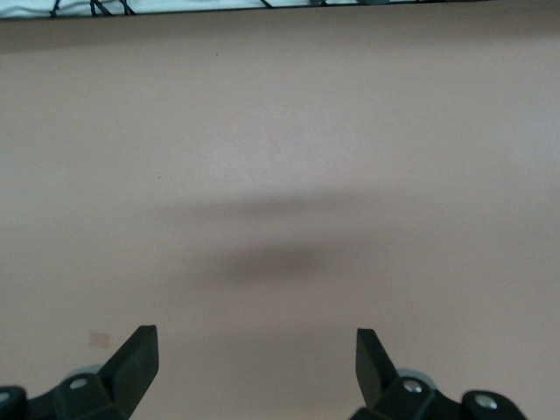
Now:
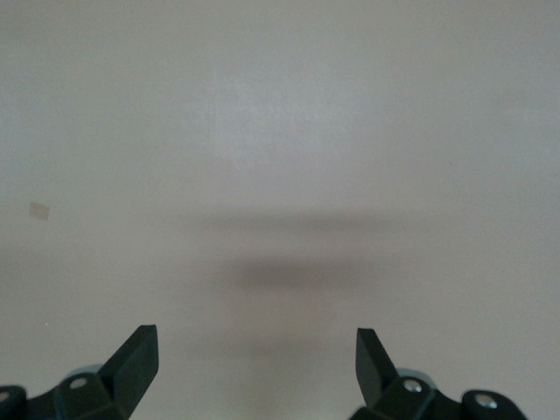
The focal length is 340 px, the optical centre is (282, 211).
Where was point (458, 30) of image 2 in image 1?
[519, 112]
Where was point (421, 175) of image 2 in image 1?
[495, 259]
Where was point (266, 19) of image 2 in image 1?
[326, 121]
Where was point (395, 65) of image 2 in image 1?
[460, 153]
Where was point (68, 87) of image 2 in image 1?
[124, 209]
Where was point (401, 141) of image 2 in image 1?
[472, 227]
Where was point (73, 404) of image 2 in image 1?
on the gripper
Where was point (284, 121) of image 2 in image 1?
[353, 220]
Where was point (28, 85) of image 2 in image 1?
[81, 212]
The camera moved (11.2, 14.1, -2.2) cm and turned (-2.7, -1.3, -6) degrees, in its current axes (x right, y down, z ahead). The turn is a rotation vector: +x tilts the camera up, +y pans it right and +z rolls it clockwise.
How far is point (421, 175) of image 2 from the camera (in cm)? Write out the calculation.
In image 1: (495, 259)
Lens distortion: small
With the camera's turn undone = (495, 259) rotated by (2.7, 1.3, 6) degrees = (499, 266)
Parallax in y = 266 - 175 = 91 px
Pixels from centre = 266 - 211 = 55 px
Depth = (focal length * move down - pixels from centre * move ahead) / parallax = (340 * 14.1 - 55 * (-2.2)) / 91 = (4794 - (-121)) / 91 = 4915 / 91 = 54.0 cm
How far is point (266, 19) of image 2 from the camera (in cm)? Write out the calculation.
In image 1: (326, 121)
Lens distortion: small
With the camera's turn undone = (326, 121) rotated by (2.7, 1.3, 6) degrees = (345, 109)
Parallax in y = 109 - 19 = 90 px
Pixels from centre = 109 - 211 = -102 px
Depth = (focal length * move down - pixels from centre * move ahead) / parallax = (340 * 14.1 - (-102) * (-2.2)) / 90 = (4794 - 224.4) / 90 = 4569.6 / 90 = 50.8 cm
